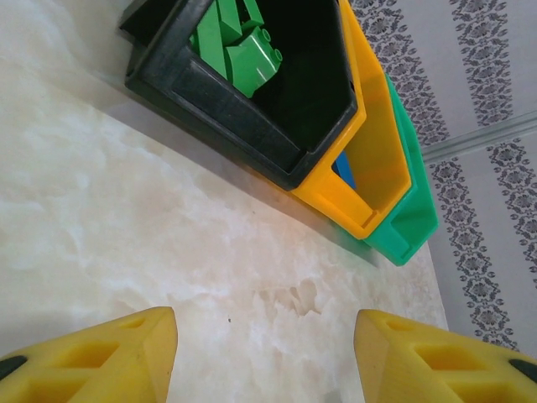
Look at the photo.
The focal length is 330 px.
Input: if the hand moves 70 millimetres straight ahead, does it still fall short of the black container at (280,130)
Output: Yes
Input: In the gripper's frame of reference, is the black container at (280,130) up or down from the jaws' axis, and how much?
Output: Up 3 centimetres
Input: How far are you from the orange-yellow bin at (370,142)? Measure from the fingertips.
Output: approx 27 centimetres
